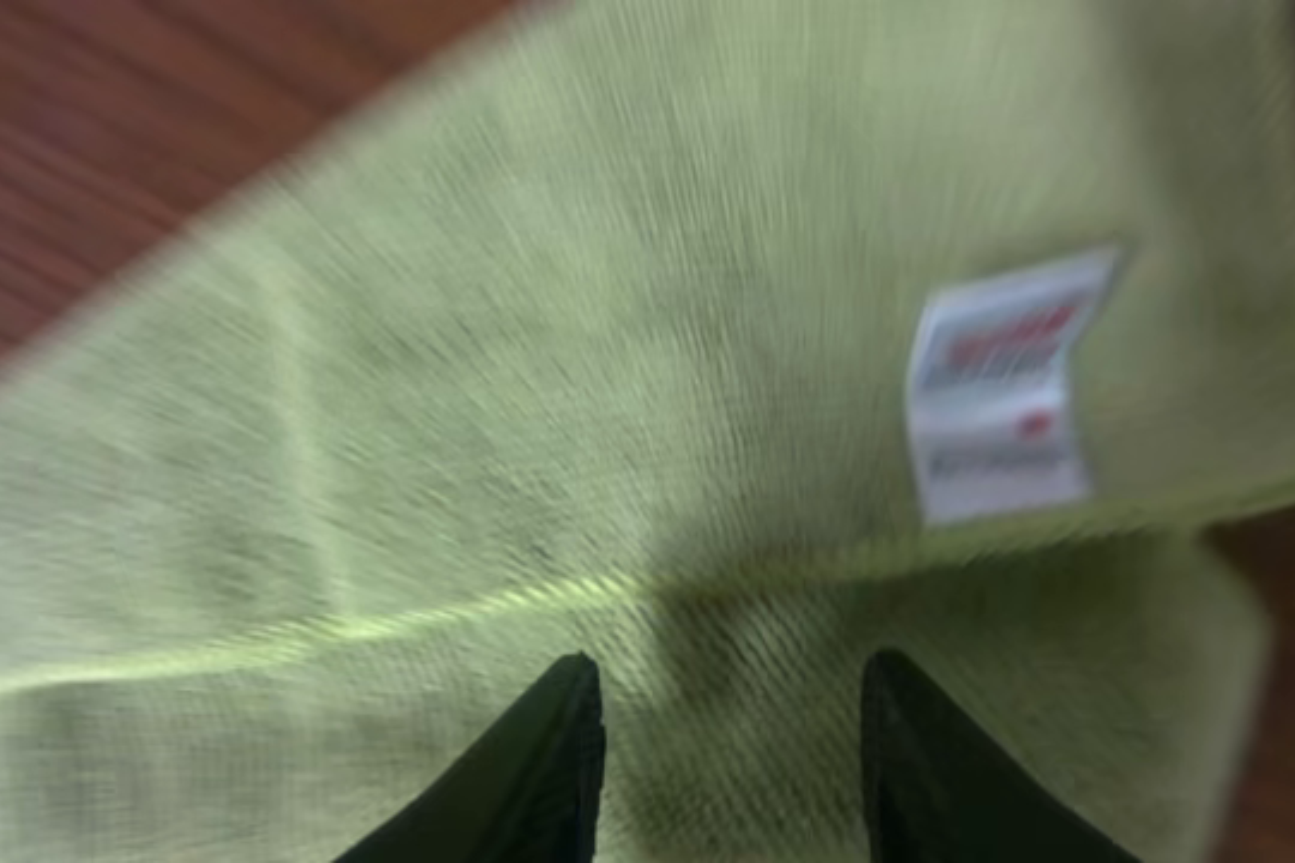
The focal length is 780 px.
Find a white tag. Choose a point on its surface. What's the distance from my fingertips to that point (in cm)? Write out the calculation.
Where the fingertips would meet: pixel (720, 714), depth ≈ 9.5 cm
White tag: pixel (1008, 382), depth ≈ 12.4 cm
Forward = object depth − fingertip depth = 12.4 − 9.5 = 2.9 cm
Right of the fingertips ≈ 4.6 cm
Down from the fingertips ≈ -4.2 cm
Straight-line distance = √(forward² + right² + down²) = √(2.9² + 4.6² + (-4.2)²) = 6.9 cm
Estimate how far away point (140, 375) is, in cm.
13.9
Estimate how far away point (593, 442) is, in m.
0.132
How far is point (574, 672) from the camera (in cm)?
8.6
